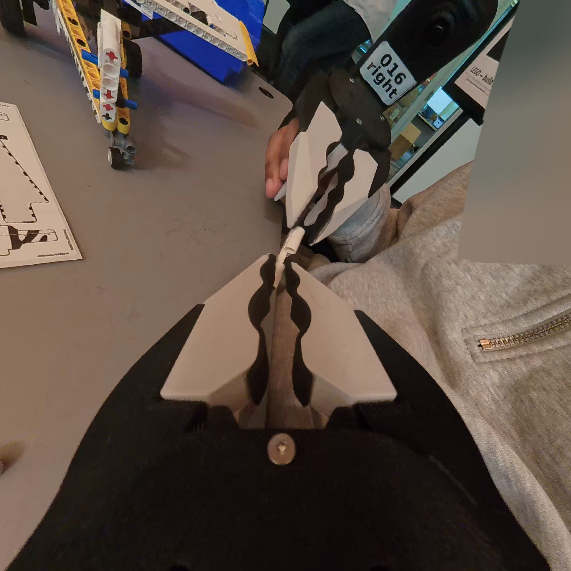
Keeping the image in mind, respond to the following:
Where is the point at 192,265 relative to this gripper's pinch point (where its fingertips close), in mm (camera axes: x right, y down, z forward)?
(-69, -1, 25)

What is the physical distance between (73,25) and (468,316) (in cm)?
33.8

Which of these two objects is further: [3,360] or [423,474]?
[3,360]

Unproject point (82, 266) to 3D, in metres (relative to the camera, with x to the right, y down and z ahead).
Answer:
(-0.118, -0.011, 0.139)

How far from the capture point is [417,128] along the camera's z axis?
11.315 ft

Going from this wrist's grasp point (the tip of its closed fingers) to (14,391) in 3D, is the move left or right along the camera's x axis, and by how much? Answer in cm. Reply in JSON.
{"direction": "left", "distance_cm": 11.3}

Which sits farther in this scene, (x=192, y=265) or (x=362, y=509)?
(x=192, y=265)

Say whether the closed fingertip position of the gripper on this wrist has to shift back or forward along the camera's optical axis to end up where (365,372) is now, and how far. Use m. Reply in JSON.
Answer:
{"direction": "back", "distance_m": 0.082}

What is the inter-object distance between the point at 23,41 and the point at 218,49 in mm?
237

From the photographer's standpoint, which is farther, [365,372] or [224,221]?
[224,221]

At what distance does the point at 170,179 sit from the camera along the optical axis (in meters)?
0.21

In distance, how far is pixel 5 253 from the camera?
121 mm

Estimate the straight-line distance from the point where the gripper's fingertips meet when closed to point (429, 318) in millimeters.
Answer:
130

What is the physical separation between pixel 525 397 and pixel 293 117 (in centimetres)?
24.5

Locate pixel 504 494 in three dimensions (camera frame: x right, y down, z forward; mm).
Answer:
(102, 98, 112)

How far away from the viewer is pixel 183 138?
0.26 metres

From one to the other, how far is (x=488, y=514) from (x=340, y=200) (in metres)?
0.15

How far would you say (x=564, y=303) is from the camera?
13.8cm

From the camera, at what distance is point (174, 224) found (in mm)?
190

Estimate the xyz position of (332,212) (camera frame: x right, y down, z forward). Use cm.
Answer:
(3.0, -4.6, 15.2)

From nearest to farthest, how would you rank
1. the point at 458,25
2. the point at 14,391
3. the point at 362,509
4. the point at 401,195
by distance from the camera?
the point at 362,509
the point at 14,391
the point at 458,25
the point at 401,195

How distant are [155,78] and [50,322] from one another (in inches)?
13.09

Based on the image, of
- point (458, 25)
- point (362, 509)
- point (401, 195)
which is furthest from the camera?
point (401, 195)

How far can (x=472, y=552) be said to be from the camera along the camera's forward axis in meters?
0.04

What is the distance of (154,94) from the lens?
0.28m

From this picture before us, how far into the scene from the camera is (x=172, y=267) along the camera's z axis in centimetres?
16.8

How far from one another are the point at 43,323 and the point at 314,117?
0.20 m
